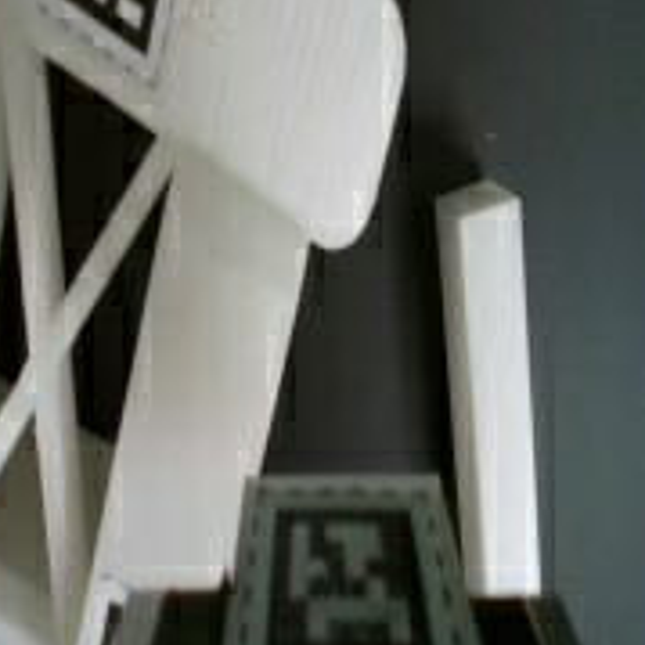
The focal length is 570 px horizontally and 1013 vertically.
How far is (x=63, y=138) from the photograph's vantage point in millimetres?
206

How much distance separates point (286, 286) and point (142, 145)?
108 millimetres

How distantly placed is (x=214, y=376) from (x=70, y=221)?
0.376 feet

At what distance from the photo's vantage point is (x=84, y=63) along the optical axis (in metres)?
0.12

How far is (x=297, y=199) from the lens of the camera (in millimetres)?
126

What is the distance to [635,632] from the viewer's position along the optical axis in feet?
0.84

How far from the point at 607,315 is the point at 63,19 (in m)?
0.21

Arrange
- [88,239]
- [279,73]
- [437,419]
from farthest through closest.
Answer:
[437,419]
[88,239]
[279,73]

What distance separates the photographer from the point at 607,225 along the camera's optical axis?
22.8cm

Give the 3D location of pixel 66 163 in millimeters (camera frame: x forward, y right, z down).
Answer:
(208, -94, -33)

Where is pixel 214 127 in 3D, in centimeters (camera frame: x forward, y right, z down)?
(12.4, -2.4, -2.4)

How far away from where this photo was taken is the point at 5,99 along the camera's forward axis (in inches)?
4.68

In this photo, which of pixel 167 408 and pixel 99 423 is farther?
pixel 99 423

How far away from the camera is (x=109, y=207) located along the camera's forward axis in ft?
0.69

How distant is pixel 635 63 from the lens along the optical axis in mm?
220

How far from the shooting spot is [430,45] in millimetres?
212

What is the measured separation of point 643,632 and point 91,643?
0.772 feet

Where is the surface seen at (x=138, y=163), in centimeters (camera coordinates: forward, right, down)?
(21.0, -6.8, -3.3)

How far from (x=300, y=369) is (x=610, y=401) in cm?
12.8

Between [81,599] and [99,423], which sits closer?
[81,599]

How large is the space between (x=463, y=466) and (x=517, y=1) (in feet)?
0.33

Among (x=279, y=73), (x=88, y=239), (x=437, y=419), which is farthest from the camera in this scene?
(x=437, y=419)

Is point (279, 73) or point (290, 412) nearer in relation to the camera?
point (279, 73)
